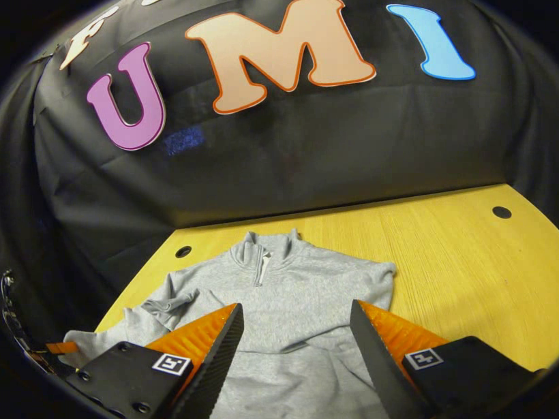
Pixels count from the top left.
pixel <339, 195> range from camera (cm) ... 53.4
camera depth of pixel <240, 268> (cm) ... 44.3
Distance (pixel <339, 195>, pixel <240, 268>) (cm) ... 30.7
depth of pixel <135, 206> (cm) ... 60.7
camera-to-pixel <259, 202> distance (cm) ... 58.1
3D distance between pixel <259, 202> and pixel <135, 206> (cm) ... 42.1
